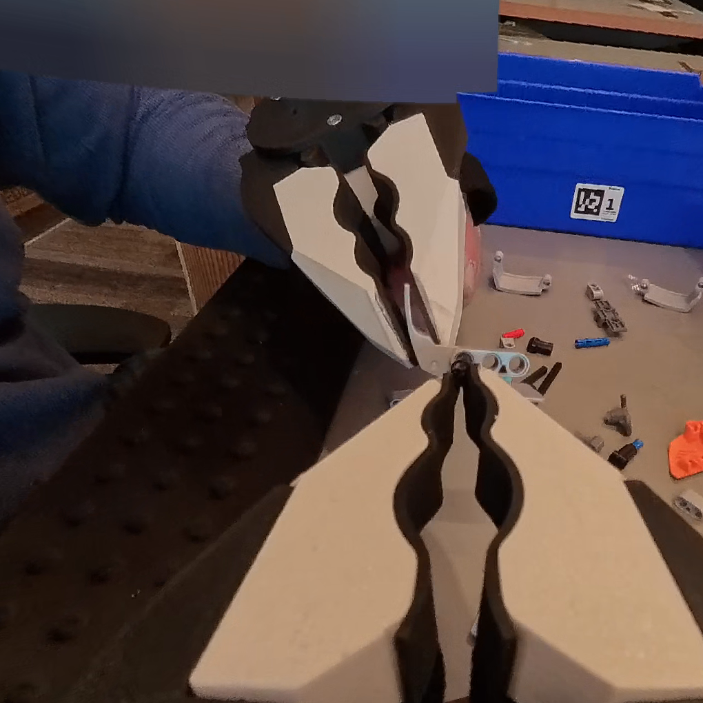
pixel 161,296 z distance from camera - 203.7 centimeters
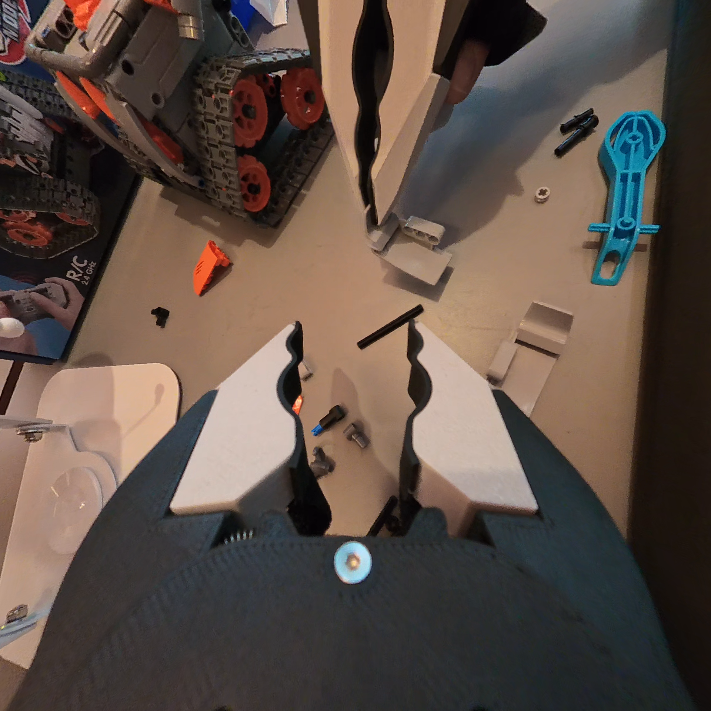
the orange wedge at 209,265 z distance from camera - 23.3 centimeters
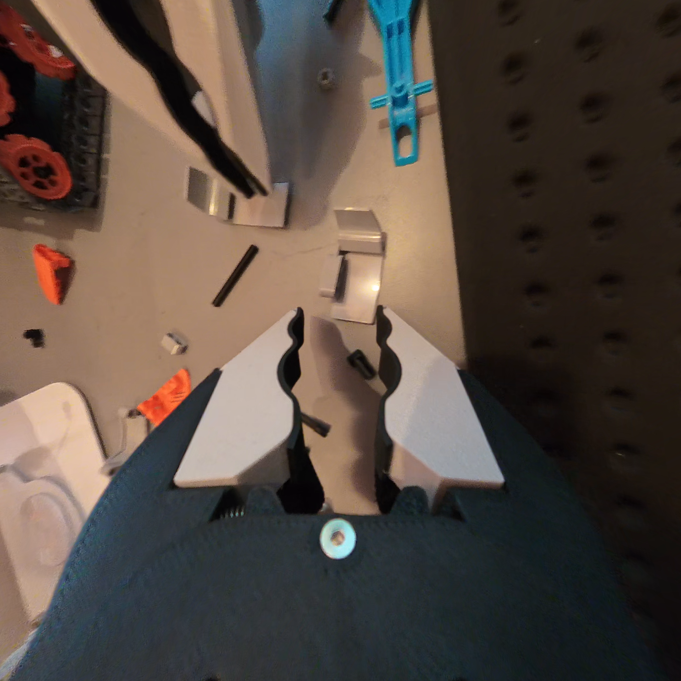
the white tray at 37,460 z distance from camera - 24.8 centimeters
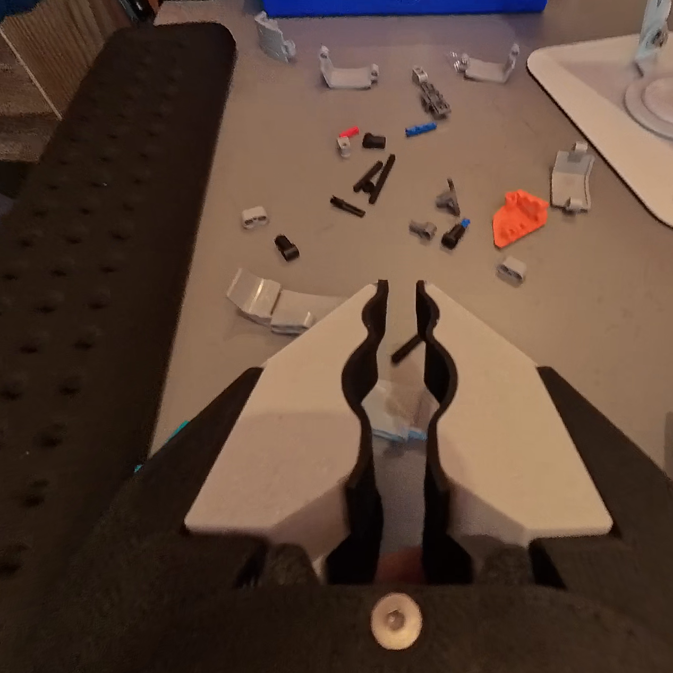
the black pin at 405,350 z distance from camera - 20.8 centimeters
